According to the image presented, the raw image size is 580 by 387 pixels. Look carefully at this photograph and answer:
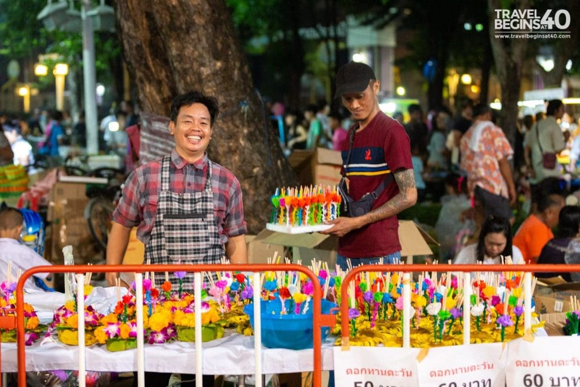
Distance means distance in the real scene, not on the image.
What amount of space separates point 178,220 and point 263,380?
3.40 ft

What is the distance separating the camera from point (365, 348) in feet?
13.1

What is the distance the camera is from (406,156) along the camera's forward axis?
16.6 ft

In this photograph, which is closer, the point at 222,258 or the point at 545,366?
the point at 545,366

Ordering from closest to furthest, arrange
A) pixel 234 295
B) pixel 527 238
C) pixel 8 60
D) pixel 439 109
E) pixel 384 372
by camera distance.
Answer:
1. pixel 384 372
2. pixel 234 295
3. pixel 527 238
4. pixel 439 109
5. pixel 8 60

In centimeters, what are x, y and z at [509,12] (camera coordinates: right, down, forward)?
(291, -239, 1203)

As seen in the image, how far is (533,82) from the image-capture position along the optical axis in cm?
4978

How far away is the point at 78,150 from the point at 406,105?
21.8 m

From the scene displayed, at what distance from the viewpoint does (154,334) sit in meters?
4.17

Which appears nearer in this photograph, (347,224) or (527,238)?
(347,224)

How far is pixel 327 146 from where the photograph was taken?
19.2 meters

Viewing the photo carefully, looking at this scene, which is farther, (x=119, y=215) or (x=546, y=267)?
(x=119, y=215)

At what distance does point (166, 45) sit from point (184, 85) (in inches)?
15.6

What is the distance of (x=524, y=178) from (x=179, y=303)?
11.2 meters

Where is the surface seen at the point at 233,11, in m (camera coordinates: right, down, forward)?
(-2.16, -6.98, 34.84)

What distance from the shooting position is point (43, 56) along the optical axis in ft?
151

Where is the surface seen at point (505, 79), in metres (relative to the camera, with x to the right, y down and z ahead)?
(3.59, -1.90, 15.12)

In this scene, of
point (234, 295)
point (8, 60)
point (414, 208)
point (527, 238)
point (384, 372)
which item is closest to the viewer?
point (384, 372)

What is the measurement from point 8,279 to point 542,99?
46.8 ft

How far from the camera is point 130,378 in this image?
20.2 feet

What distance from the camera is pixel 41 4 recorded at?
35.7m

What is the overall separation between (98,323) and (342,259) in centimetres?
173

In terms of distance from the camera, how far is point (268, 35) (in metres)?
37.7
